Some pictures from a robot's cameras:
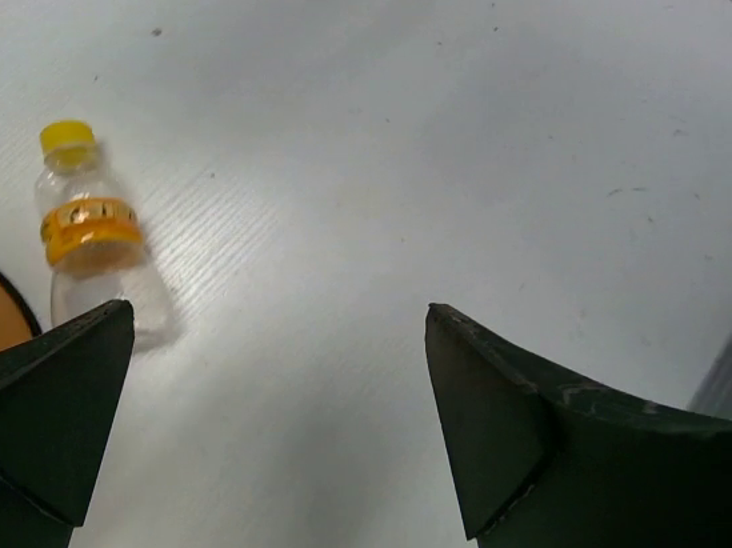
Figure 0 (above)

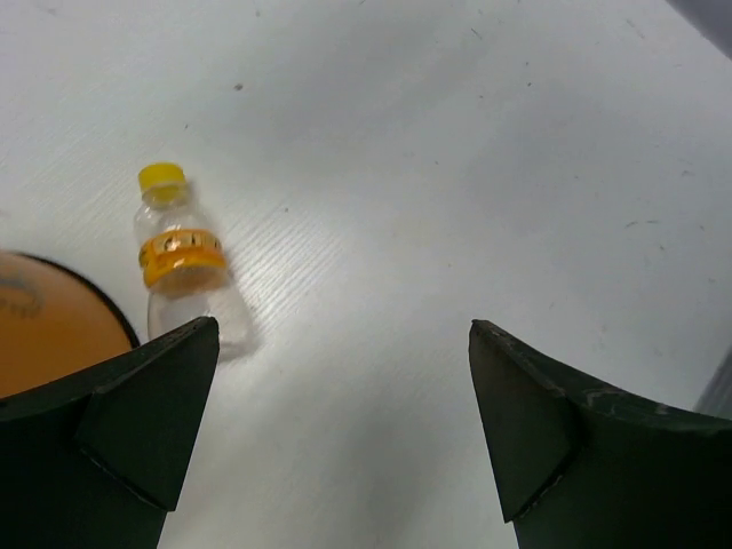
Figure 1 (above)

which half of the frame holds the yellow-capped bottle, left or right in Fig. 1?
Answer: left
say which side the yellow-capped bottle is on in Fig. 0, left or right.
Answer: left
